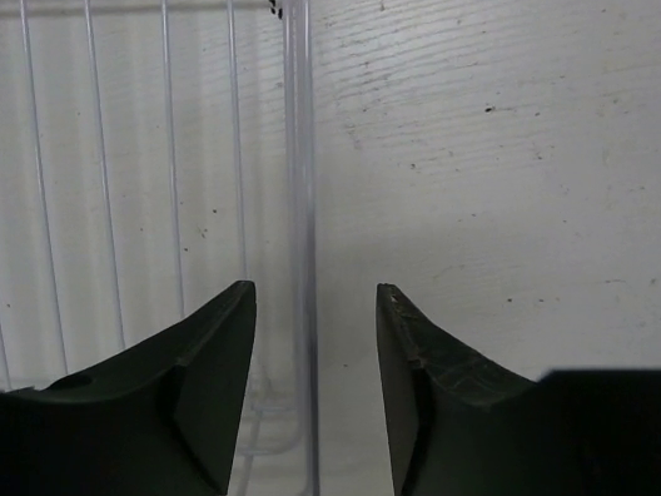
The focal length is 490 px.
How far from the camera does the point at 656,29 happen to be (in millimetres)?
218

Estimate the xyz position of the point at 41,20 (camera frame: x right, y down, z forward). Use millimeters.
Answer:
(-137, -108, 228)

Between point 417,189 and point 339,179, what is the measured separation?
0.038m

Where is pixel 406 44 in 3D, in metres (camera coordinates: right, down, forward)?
(0.035, -0.094, 0.224)

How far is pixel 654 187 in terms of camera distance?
0.231m

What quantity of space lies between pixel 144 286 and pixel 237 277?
1.91 inches

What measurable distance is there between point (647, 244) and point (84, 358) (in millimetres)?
293

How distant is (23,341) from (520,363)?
0.261 metres

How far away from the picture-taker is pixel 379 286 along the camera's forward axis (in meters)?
0.167

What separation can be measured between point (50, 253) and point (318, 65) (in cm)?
16.5

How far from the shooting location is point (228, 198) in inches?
9.49

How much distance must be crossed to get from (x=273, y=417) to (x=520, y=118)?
19.6 centimetres

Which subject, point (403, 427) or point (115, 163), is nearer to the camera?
point (403, 427)

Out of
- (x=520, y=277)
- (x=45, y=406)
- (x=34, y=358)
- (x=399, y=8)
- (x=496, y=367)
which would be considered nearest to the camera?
(x=45, y=406)

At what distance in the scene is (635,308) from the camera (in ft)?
0.795

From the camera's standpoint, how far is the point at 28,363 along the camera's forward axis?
10.38 inches

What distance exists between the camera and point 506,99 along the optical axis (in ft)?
0.742

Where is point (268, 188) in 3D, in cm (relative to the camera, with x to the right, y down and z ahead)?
(-3.0, -2.9, 23.9)

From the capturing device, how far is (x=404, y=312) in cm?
11.6

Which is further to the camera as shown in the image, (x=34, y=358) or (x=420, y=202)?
(x=34, y=358)

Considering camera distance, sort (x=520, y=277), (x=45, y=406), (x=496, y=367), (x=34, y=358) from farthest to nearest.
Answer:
(x=34, y=358), (x=520, y=277), (x=496, y=367), (x=45, y=406)

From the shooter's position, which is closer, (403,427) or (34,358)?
(403,427)

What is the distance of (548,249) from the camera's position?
0.783ft
